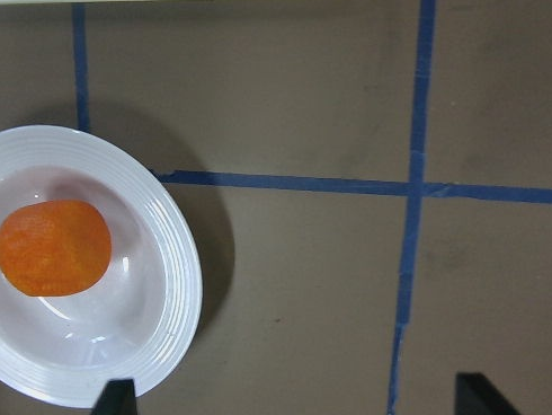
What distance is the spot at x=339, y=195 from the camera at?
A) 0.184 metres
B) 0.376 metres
B
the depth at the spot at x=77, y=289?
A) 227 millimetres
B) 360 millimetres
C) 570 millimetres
B
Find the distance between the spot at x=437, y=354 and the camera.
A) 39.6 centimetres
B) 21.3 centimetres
A
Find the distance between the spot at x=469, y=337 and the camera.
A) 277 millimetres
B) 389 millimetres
B
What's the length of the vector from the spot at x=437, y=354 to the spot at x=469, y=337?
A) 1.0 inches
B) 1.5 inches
A
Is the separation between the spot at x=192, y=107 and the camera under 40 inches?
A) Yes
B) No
A
